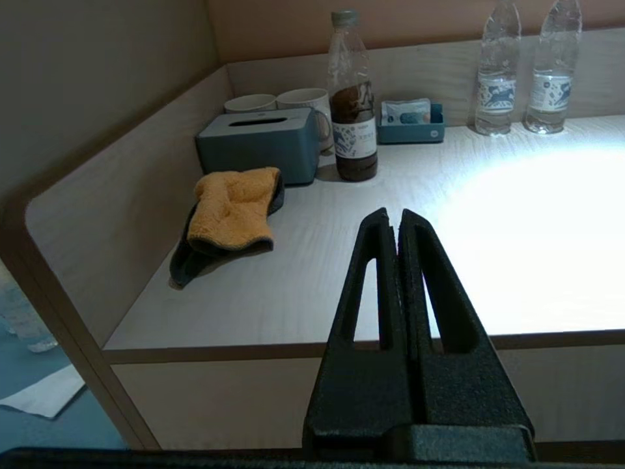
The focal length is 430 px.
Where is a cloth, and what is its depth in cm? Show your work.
Position in the image: (226, 233)
Opposite edges: (187, 218), (272, 238)
Size in the image = √((272 − 187)² + (238 − 218)²) = 87 px
Physical size ≈ 9.7 cm
Distance from the camera = focal length × physical size ÷ size in the image = 430 × 9.7 ÷ 87 = 47.9 cm
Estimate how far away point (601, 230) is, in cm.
48.9
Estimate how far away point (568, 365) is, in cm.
38.9
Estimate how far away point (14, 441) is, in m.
0.589
